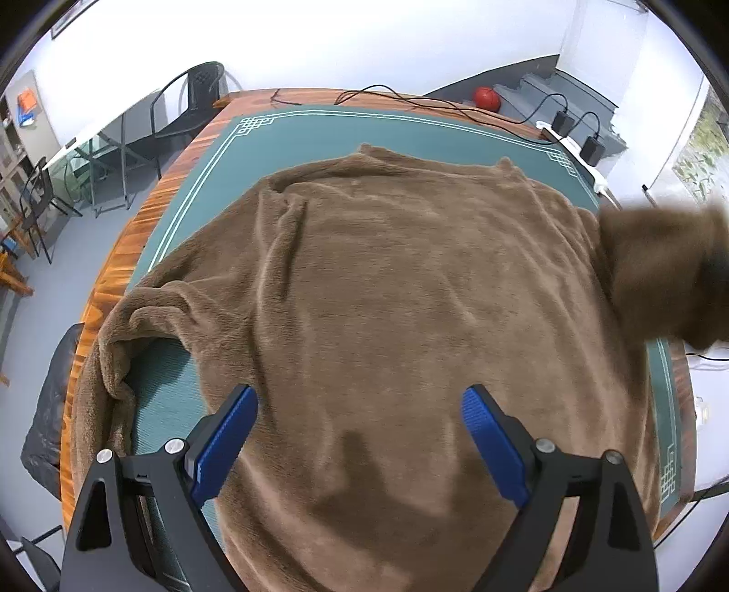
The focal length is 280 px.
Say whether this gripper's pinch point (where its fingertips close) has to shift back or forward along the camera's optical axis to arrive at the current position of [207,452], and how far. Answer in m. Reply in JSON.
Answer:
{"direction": "back", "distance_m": 0.065}

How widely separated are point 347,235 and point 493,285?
0.476 feet

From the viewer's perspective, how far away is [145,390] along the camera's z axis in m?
0.189

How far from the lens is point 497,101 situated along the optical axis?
1300 millimetres

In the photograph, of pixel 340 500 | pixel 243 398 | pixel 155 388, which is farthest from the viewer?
pixel 155 388

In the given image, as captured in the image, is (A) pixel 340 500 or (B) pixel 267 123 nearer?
(A) pixel 340 500

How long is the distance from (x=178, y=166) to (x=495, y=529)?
2.018 ft

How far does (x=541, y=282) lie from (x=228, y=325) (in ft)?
0.958

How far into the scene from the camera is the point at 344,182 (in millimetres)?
301

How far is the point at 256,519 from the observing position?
141mm

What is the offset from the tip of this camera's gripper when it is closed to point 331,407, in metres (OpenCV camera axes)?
(-0.019, 0.032, 0.055)

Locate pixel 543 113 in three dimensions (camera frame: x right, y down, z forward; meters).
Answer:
(1.140, -1.215, 1.119)

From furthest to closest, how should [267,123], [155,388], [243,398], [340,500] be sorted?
[267,123] > [155,388] > [340,500] > [243,398]

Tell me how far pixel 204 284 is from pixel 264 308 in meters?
0.062

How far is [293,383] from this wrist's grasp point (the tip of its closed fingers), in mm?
78

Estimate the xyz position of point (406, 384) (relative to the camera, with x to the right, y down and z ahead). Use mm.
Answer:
(34, 54, 196)

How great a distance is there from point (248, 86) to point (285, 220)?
6.107 feet

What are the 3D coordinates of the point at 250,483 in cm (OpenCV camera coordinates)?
(-7.3, 11.7, 15.3)

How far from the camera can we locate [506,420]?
0.079m

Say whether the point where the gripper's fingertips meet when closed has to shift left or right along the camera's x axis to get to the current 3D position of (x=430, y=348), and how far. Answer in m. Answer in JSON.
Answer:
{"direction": "right", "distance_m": 0.055}

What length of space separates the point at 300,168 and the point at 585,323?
0.362 meters

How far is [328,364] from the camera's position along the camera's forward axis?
200mm

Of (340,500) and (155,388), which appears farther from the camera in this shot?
(155,388)

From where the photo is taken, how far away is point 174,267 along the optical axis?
222 millimetres

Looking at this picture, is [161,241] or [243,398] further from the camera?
[161,241]

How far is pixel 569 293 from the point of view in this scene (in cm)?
24.2

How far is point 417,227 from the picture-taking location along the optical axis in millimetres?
268
